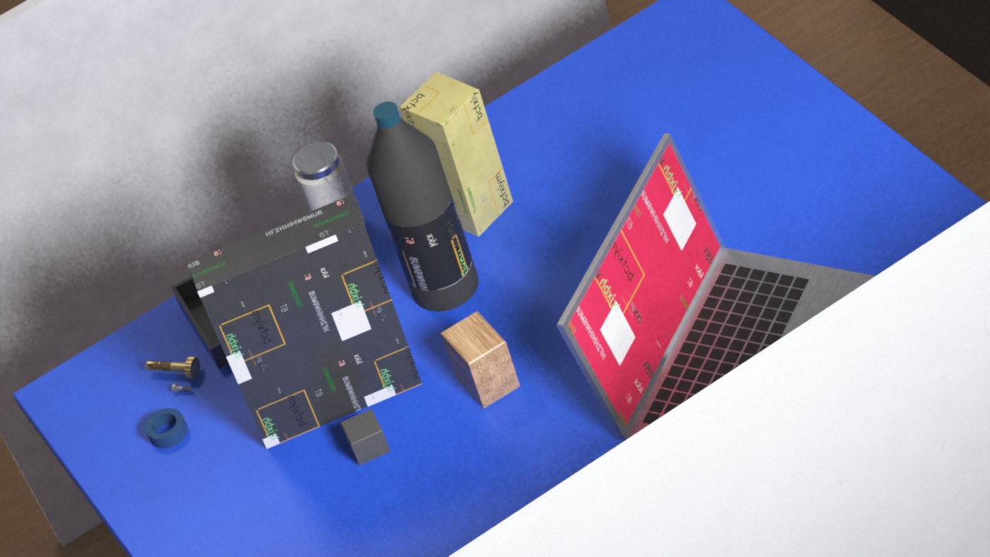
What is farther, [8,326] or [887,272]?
[8,326]

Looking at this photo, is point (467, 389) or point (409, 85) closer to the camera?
point (467, 389)

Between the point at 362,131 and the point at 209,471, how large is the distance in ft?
2.812

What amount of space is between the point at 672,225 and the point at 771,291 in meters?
0.151

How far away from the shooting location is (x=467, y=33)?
395.9 cm

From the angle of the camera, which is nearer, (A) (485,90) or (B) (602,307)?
(B) (602,307)

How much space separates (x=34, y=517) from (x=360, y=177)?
74.9 cm

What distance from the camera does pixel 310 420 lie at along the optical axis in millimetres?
3239

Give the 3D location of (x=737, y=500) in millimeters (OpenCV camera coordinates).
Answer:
(250, 229, 2732)

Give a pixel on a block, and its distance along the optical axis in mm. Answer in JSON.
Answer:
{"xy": [480, 359], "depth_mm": 3159}

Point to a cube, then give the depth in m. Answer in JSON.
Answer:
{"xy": [365, 437], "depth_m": 3.168}

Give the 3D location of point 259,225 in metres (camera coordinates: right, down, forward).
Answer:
(-0.351, -0.080, 3.941)

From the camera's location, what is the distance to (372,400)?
325.2 centimetres

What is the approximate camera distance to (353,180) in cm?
399.7

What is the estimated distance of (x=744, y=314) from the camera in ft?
10.526

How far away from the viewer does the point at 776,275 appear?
3240 millimetres

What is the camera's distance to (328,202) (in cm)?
339.9

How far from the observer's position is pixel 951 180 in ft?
10.836

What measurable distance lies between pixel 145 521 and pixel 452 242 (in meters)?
0.507
